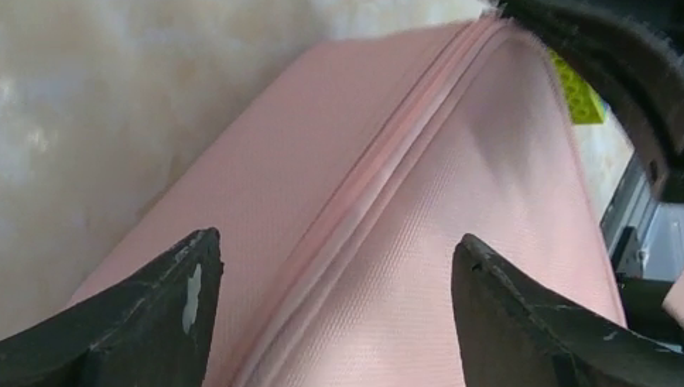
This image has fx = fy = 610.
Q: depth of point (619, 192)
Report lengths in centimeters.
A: 67.8 centimeters
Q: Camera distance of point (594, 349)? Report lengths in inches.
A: 3.2 inches
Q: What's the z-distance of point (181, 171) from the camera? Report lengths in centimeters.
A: 23.3 centimeters
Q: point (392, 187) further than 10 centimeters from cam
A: Yes
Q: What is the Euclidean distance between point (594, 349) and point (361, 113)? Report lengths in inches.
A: 5.5 inches
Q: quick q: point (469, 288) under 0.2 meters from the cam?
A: Yes
